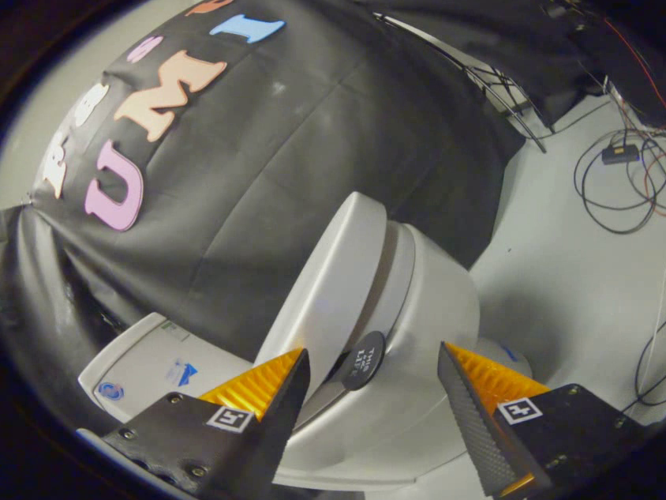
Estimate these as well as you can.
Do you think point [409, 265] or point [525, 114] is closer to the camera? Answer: Point [409, 265]
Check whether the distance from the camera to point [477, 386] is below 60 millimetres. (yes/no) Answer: No
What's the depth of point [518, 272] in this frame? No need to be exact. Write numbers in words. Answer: Five hundred ninety-three millimetres
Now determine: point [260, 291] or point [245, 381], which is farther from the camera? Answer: Point [260, 291]
